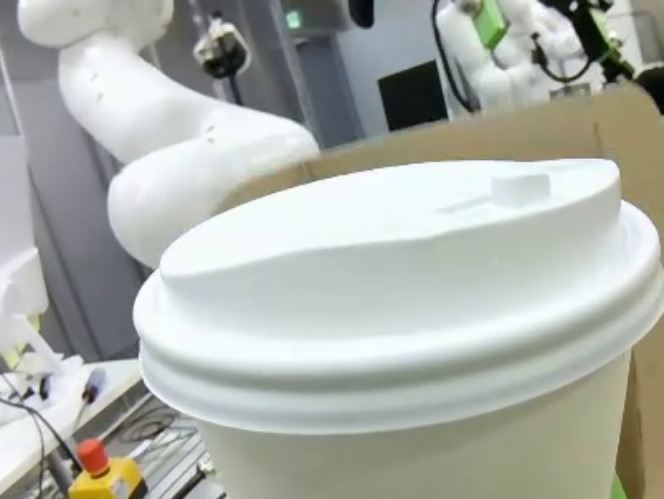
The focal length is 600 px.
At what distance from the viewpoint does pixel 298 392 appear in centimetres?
6.6

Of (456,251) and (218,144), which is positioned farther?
(218,144)

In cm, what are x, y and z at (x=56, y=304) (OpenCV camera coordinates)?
(-171.0, 29.8, 346.7)

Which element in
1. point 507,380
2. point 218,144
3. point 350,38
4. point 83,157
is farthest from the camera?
point 350,38

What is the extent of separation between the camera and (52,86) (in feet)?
11.617

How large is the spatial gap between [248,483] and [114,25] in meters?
0.753

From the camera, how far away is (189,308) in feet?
0.256

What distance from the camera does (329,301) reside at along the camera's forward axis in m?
0.067

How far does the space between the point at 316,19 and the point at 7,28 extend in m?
3.489

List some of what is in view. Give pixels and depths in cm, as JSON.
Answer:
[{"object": "brown cardboard two-pocket carrier", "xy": [653, 365], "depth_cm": 14.2}]

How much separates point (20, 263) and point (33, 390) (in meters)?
0.256

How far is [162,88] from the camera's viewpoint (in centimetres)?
65.1

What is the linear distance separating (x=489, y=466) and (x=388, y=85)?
311.1cm

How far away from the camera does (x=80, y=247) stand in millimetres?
3684

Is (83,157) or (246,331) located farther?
(83,157)

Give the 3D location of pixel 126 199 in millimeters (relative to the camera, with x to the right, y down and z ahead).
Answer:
(-196, -51, 553)

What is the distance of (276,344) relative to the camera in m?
0.069

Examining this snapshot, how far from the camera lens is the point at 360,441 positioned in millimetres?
67
